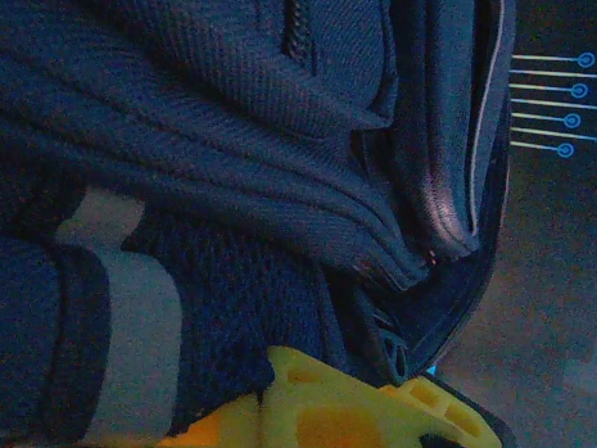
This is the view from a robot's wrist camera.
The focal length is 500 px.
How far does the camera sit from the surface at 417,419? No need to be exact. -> 7 centimetres, roughly.
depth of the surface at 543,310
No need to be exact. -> The surface at 543,310 sits about 69 centimetres away.
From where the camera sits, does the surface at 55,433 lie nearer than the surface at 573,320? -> Yep
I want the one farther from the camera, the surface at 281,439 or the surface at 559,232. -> The surface at 559,232 is deeper.
